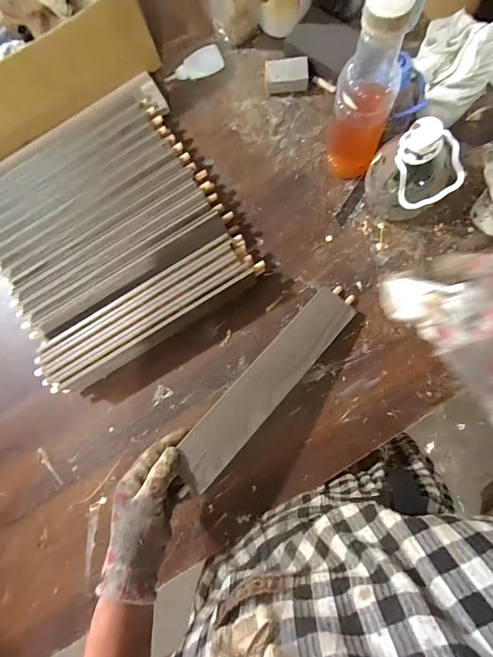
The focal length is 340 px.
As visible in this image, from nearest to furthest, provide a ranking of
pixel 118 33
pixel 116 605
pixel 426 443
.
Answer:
pixel 116 605 → pixel 118 33 → pixel 426 443

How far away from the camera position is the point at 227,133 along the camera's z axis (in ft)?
1.62

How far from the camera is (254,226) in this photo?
0.47 meters

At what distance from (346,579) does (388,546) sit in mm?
37

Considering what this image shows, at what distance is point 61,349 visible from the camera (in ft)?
1.39

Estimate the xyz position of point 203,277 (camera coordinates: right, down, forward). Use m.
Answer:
(-0.055, -0.065, 0.427)

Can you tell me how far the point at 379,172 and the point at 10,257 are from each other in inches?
19.34

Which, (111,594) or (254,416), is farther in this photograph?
(254,416)

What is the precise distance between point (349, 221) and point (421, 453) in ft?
1.19

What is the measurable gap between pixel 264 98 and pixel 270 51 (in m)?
0.07

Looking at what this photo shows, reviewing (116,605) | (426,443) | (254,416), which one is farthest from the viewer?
(426,443)

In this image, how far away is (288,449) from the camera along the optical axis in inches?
16.83

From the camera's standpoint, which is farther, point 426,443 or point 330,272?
point 426,443

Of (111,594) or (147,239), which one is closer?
(111,594)

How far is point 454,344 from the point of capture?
29.7cm

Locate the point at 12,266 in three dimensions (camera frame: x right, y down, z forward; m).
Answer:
(-0.317, -0.084, 0.455)

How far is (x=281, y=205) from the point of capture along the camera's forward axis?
0.47m

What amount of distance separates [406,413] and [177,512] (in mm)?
319

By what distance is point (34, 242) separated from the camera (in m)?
0.46

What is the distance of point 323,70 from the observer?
46.9 centimetres

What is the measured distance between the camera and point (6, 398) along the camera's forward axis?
19.16 inches

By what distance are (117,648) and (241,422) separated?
21.8 cm

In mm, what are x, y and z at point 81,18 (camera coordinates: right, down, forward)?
(-199, -375, 405)
